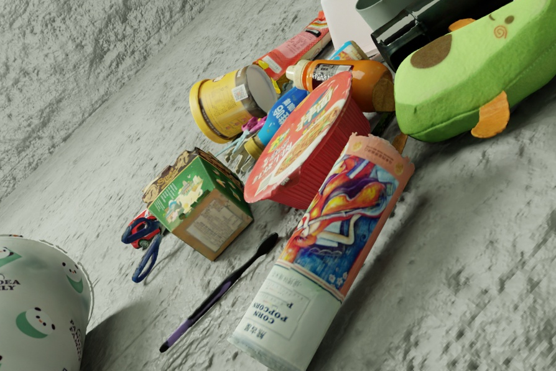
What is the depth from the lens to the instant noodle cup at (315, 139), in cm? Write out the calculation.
Edges: (351, 72), (245, 200)
Actual size across the line of sight ≈ 19.5 cm
Size in pixels = √((351 - 245)² + (200 - 72)²) = 166 px
Focal length ≈ 570 px
Distance from the camera = focal length · actual size / size in pixels = 570 · 19.5 / 166 = 67.0 cm
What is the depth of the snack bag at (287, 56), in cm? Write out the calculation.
Edges: (262, 69), (325, 15)
Actual size across the line of sight ≈ 15.5 cm
Size in pixels = √((325 - 262)² + (69 - 15)²) = 83 px
Distance from the camera = focal length · actual size / size in pixels = 570 · 15.5 / 83 = 106.4 cm
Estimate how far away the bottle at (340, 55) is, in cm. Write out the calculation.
Edges: (245, 150), (358, 46)
Actual size across the line of sight ≈ 22.1 cm
Size in pixels = √((358 - 245)² + (150 - 46)²) = 154 px
Distance from the camera = focal length · actual size / size in pixels = 570 · 22.1 / 154 = 81.8 cm
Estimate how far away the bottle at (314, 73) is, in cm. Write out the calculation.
Edges: (287, 78), (392, 78)
Actual size across the line of sight ≈ 13.9 cm
Size in pixels = 392 - 287 = 105 px
Distance from the camera = focal length · actual size / size in pixels = 570 · 13.9 / 105 = 75.5 cm
